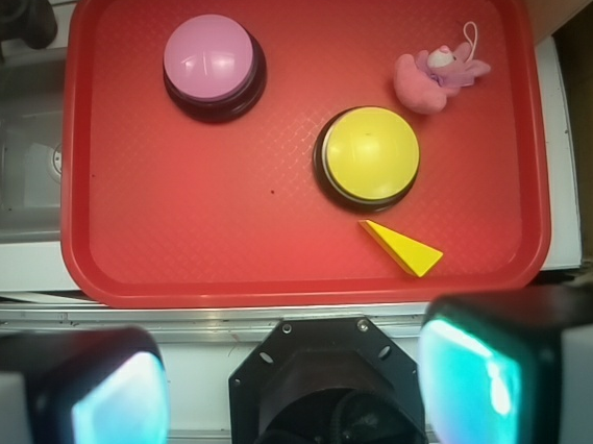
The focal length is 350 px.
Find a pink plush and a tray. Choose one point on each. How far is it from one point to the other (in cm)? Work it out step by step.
Pink plush: pixel (425, 81), depth ≈ 27.0 cm
Tray: pixel (292, 264), depth ≈ 28.6 cm
Gap across the image ≈ 18.2 cm
Depth gap = 28.6 - 27.0 = 1.6 cm
Total distance = sqrt(gap across the image^2 + depth gap^2) = sqrt(18.2^2 + 1.6^2) = 18.3 cm
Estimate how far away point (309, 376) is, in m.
0.23
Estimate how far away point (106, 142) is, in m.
0.29
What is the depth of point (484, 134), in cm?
29.8
